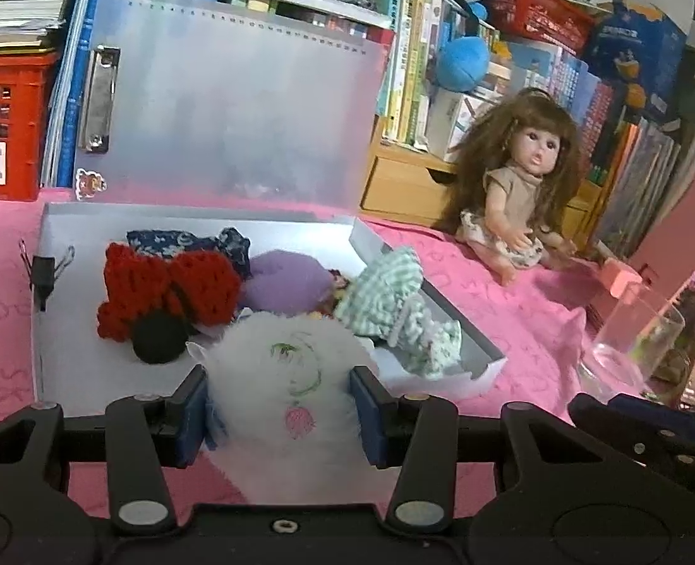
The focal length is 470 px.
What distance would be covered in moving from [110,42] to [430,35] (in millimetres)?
419

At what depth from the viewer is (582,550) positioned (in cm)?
5.1

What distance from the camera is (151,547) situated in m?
0.05

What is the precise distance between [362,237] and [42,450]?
1.362ft

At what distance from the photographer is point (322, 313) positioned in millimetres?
327

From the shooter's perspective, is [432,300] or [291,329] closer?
[291,329]

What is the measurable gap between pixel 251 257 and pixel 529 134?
39.8 centimetres

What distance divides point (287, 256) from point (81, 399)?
0.19 meters

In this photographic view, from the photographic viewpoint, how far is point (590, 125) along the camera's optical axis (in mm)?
750

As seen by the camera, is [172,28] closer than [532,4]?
Yes

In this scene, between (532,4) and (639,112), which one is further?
(639,112)

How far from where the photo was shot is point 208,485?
205 mm

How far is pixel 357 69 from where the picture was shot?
0.49m

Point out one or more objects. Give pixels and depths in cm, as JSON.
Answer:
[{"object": "open white box", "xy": [66, 370], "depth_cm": 22.4}, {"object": "purple pouch", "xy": [287, 282], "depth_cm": 33.7}, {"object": "black disc", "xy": [160, 342], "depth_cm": 25.3}, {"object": "green checked cloth", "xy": [388, 307], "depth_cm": 31.8}, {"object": "clipboard", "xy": [223, 98], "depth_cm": 43.4}, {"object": "white fluffy pouch", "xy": [287, 370], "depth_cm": 14.0}]

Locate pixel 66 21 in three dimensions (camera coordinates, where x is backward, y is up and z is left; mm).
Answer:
(-328, 242, 252)

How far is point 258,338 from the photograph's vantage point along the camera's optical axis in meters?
0.15

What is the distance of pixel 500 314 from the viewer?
1.553ft

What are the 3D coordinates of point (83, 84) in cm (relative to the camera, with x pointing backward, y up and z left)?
(-34.9, 17.9, 23.4)
